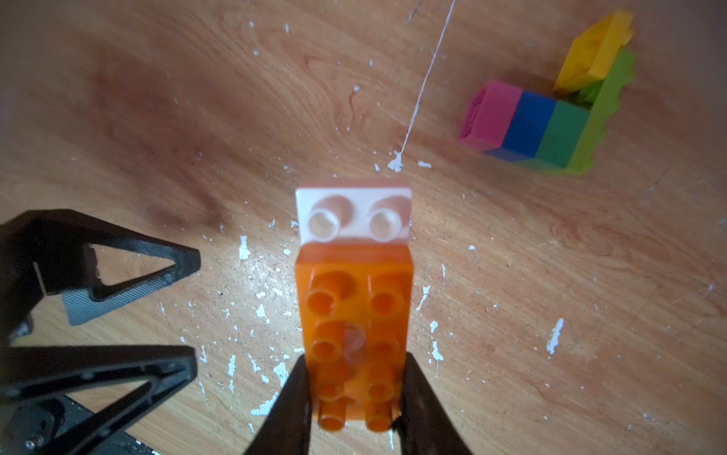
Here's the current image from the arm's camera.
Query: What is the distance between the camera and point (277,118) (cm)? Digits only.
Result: 19.6
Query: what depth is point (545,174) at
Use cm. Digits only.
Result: 18.0
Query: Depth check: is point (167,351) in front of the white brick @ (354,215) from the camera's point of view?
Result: no
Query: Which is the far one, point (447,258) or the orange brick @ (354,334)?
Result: point (447,258)
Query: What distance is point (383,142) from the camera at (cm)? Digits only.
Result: 19.0
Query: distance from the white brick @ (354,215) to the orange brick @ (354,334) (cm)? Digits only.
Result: 3.3
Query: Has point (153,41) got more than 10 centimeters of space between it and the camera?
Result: yes
